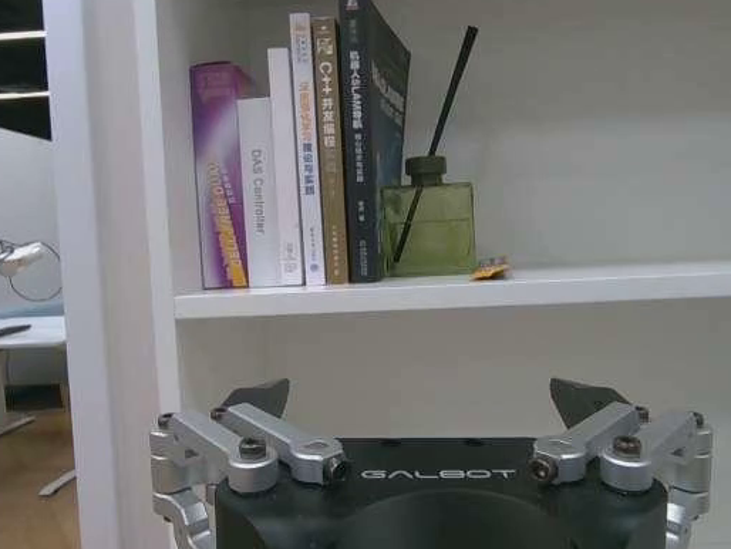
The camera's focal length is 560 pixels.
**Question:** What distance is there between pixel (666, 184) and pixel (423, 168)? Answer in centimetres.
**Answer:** I get 30.8 cm.

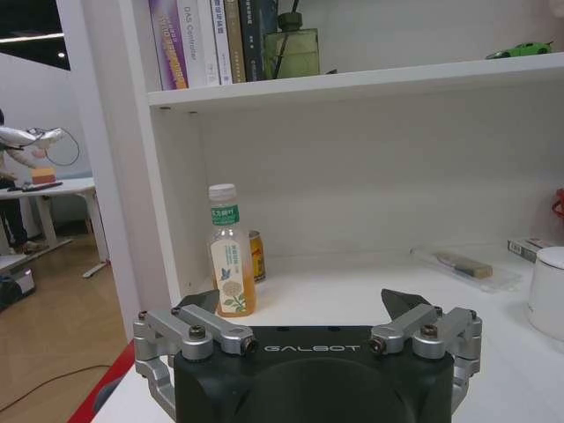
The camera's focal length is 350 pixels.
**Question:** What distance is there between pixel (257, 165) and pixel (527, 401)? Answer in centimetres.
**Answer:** I get 57.8 cm.

